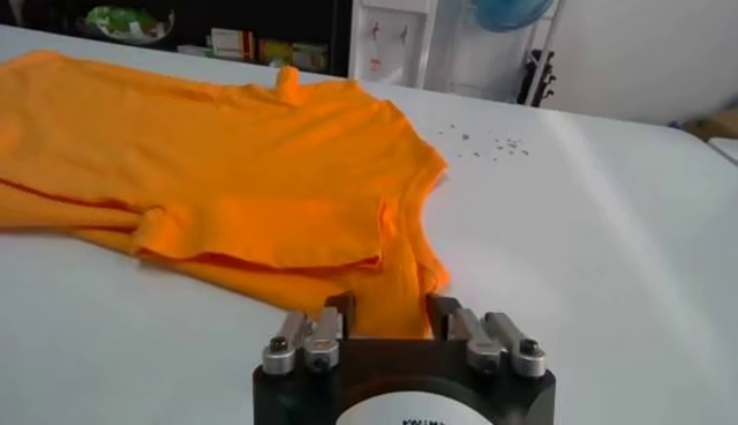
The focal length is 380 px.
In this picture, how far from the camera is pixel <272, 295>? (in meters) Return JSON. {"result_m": 0.239}
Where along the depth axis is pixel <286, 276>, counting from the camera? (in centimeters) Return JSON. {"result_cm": 25.2}
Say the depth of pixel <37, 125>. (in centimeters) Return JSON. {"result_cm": 30.0}
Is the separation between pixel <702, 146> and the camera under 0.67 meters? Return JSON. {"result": true}
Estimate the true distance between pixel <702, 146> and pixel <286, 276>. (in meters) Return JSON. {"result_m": 0.532}
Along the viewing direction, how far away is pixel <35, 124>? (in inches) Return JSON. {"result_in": 11.8}
